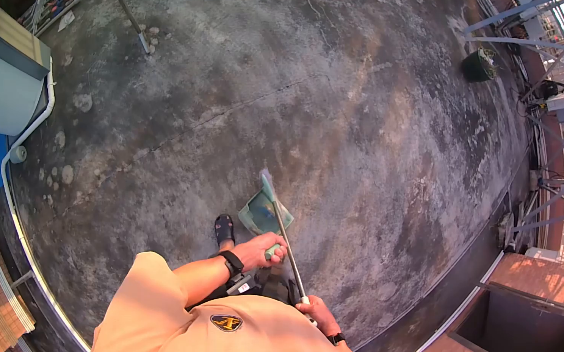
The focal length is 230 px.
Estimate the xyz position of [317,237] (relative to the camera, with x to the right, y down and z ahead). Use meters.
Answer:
(0.207, 0.359, 1.314)

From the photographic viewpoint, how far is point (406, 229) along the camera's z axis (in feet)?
4.718

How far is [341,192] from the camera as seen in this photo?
1.351 m

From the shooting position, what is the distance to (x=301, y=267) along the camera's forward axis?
4.257 ft

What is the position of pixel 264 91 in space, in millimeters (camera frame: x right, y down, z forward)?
(-99, -477, 1257)

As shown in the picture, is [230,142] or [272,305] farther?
[230,142]

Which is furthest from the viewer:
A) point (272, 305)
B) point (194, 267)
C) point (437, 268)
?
point (437, 268)

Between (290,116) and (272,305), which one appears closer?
(272,305)

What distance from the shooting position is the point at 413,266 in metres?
1.443

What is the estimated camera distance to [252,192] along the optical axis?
1257 mm

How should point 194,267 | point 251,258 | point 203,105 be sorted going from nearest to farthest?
point 194,267 → point 251,258 → point 203,105

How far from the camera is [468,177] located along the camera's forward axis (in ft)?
5.034

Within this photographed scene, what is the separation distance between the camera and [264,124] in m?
1.260

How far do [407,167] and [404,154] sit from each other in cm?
9.3

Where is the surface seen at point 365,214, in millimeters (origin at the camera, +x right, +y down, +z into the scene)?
(522, 239, 1376)

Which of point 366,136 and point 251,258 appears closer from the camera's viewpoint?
point 251,258

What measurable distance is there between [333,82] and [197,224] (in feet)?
3.767

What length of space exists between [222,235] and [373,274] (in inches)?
40.56

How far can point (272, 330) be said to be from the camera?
26.9cm

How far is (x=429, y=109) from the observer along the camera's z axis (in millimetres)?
1461

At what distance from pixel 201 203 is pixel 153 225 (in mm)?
314

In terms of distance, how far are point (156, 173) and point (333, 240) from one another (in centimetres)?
109.1

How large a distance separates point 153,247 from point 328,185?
42.14 inches
